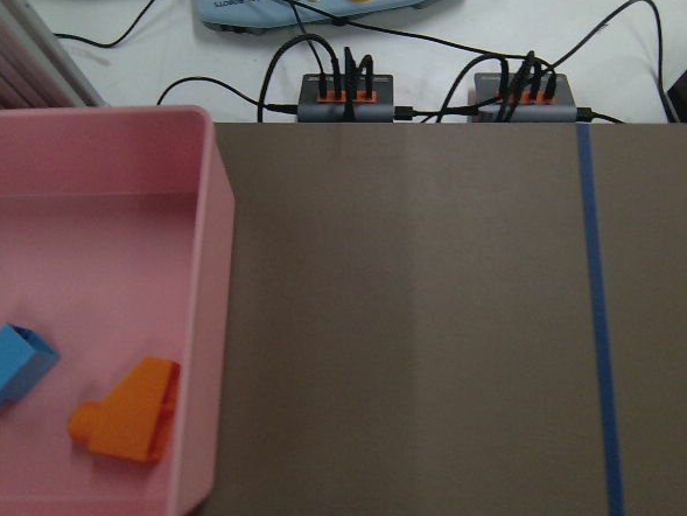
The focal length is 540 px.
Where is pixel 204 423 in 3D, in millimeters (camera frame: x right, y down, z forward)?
(-82, 97, 319)

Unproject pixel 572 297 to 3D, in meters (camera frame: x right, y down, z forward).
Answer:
(0.165, 0.028, 0.386)

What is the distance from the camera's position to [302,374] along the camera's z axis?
1.230 feet

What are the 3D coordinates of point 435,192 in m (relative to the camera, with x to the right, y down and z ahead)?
(0.071, -0.051, 0.415)

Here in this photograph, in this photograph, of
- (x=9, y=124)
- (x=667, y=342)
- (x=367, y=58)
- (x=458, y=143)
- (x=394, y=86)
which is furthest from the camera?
(x=394, y=86)

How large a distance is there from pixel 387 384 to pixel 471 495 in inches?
3.48

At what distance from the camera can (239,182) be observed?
423 millimetres

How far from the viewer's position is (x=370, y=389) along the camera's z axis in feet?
1.21

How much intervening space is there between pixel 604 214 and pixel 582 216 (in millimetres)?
17

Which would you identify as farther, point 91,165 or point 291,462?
point 91,165

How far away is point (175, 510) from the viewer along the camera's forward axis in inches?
10.13

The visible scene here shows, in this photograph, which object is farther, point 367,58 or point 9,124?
point 367,58

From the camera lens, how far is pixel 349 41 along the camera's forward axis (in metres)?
0.59

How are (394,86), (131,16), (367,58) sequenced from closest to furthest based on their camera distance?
(367,58)
(394,86)
(131,16)

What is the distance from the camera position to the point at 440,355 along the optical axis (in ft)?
1.23

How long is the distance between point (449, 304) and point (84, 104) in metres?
0.30

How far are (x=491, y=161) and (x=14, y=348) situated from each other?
36.3 centimetres

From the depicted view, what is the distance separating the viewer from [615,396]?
0.36 metres

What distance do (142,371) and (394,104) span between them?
36.8 centimetres

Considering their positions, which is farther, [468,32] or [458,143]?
[468,32]

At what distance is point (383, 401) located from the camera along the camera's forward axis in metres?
0.37

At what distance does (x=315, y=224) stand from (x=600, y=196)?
0.22 meters

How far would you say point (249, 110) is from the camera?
0.57 meters
